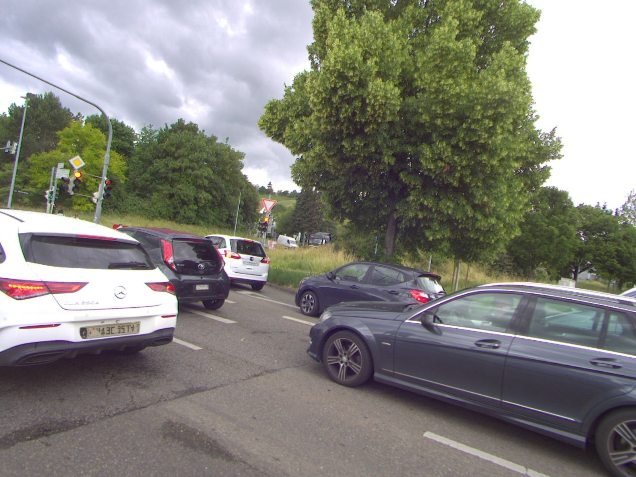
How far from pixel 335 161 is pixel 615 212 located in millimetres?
47850

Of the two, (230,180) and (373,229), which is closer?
(373,229)

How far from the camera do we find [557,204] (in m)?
34.9

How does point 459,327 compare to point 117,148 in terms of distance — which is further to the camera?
point 117,148

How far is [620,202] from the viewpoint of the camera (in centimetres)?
4560

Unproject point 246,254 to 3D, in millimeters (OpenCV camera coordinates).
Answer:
(-2250, 497, 12404)

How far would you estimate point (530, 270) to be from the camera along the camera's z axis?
38997mm

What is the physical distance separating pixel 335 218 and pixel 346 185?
2.60 m

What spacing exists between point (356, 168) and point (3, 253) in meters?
8.63

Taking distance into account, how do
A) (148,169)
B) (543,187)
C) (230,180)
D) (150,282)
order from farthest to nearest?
1. (230,180)
2. (148,169)
3. (543,187)
4. (150,282)

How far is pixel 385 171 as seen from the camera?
11160mm

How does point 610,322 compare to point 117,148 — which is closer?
point 610,322

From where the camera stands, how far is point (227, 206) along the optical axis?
69.3 m

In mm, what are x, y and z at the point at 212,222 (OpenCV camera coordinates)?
(-16951, -2510, 63399)

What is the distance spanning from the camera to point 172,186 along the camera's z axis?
2414 inches

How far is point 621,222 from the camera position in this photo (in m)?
44.7

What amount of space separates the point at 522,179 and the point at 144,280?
12.7 metres

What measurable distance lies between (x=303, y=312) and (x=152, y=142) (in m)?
65.8

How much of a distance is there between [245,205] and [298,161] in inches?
2524

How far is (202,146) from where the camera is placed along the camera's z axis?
61.7 meters

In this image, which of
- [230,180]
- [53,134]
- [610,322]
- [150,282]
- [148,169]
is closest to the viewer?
[610,322]

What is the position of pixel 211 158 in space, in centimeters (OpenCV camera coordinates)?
(-1677, -1210, 6275)

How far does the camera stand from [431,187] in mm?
11165
